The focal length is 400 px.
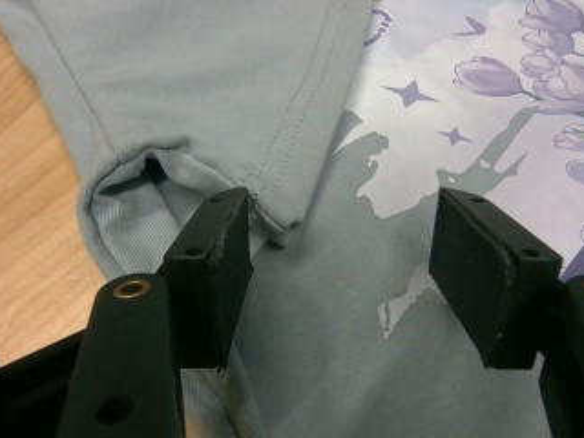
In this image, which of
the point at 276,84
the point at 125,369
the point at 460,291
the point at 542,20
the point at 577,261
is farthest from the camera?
the point at 542,20

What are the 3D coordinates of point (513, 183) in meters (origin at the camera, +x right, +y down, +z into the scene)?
(0.066, -0.011, 0.114)

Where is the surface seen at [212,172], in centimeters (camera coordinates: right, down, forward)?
(-2.1, -1.2, 10.6)

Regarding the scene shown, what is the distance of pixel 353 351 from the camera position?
0.096 meters

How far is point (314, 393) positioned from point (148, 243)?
0.055 metres

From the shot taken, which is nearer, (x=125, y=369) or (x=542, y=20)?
(x=125, y=369)

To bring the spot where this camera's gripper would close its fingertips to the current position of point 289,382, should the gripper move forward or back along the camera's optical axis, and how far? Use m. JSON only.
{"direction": "back", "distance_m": 0.017}

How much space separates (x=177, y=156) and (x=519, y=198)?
0.097 metres

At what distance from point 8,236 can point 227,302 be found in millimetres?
82

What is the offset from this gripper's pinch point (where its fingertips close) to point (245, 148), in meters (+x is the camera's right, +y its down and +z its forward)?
(-0.028, -0.022, 0.001)

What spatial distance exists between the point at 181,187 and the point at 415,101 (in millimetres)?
82

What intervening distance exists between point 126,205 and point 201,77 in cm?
5.1

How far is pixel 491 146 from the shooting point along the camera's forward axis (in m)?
0.121

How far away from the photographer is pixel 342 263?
0.107 meters

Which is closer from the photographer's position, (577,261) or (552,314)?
(552,314)

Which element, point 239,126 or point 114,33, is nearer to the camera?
point 239,126

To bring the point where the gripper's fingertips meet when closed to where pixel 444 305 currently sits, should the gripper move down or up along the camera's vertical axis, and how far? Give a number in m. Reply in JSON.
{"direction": "down", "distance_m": 0.020}

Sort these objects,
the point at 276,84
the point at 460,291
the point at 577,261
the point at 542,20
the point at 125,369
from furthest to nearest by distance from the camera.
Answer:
the point at 542,20 → the point at 276,84 → the point at 577,261 → the point at 460,291 → the point at 125,369

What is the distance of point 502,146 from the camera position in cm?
12.1

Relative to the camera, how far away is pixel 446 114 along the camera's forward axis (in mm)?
129

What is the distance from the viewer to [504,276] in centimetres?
6.7

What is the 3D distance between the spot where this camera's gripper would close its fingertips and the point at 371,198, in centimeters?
1.3

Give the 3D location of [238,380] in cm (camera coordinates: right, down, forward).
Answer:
(-1.2, 3.7, 9.1)

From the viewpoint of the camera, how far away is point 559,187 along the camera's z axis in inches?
4.42

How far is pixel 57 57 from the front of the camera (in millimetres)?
140

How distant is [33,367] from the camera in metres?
0.066

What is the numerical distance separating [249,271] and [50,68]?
10.5cm
